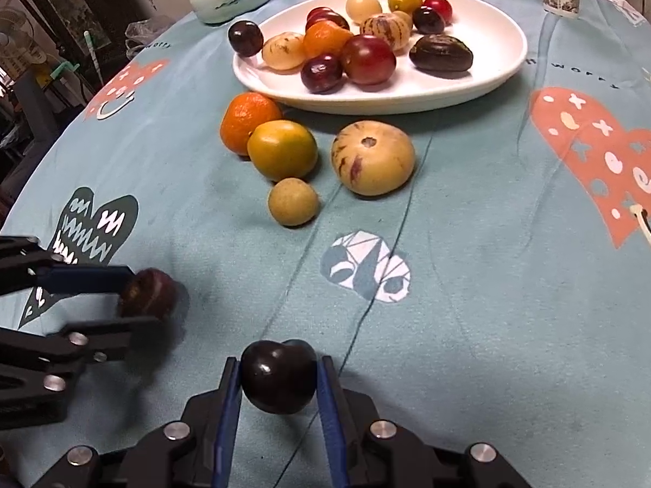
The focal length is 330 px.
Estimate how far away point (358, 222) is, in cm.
17.1
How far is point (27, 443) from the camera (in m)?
0.180
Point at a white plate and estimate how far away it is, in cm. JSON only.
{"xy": [498, 42], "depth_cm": 17.8}
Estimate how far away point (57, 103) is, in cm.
221.0
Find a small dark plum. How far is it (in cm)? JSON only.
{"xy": [278, 373], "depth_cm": 11.4}
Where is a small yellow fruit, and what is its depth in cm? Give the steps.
Position in the image: (292, 201)
Endpoints: (270, 214), (314, 190)
Apparent span = sqrt((314 - 270)**2 + (214 - 190)**2) = 50 px
Physical span ~ 2.6 cm
Depth = focal length * physical span / apparent span = 330 * 2.6 / 50 = 17.2 cm
